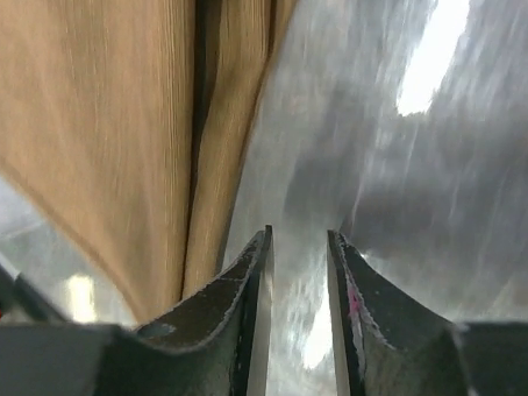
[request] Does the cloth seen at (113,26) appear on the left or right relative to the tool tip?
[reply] I'm going with left.
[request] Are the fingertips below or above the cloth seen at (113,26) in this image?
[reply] In the image, the fingertips are below the cloth seen at (113,26).
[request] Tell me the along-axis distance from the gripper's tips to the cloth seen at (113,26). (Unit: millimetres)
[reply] 78 millimetres ahead.
